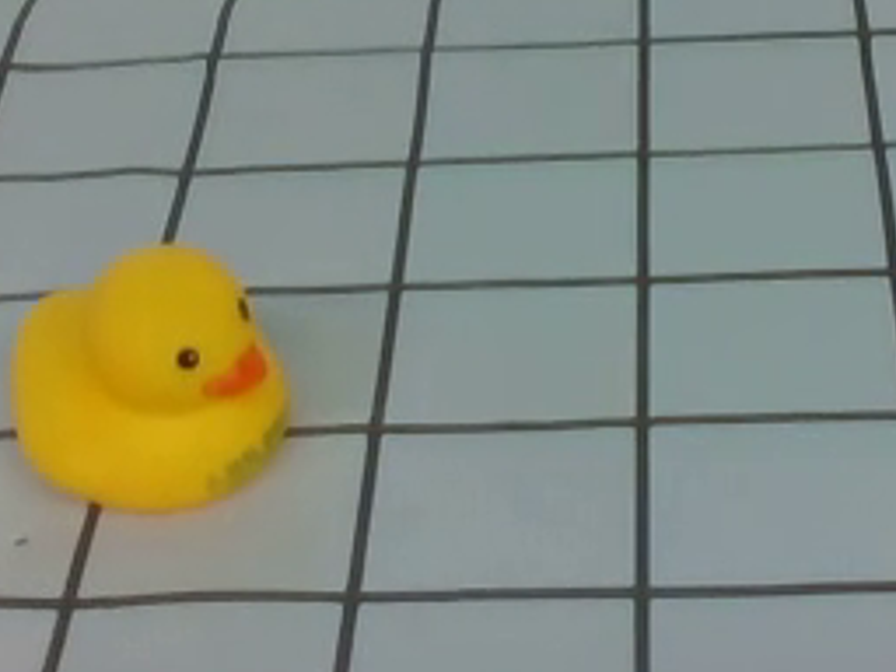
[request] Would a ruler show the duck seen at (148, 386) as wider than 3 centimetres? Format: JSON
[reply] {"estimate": true}
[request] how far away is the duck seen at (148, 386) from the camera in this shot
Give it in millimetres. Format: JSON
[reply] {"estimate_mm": 328}
